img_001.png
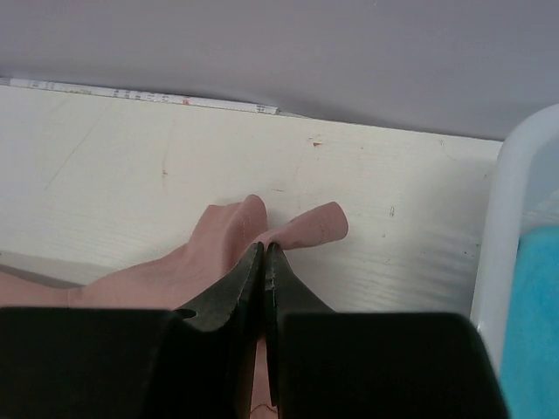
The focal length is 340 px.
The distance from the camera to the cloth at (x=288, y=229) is 16.5cm.
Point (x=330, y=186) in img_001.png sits 27.0cm from the camera.
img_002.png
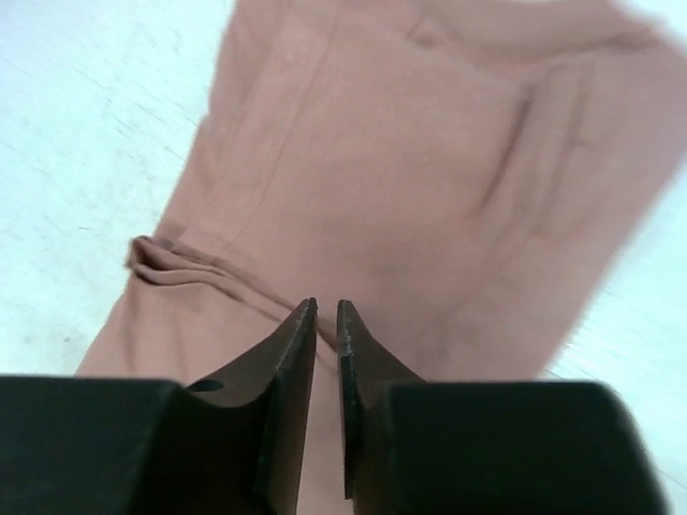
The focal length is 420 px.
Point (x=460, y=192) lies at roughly 21.3cm from the camera.
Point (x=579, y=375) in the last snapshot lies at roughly 19.8cm from the camera.
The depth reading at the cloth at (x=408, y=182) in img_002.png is 21.9cm.
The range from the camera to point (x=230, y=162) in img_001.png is 28.9cm.
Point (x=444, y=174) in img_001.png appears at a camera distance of 25.6cm.
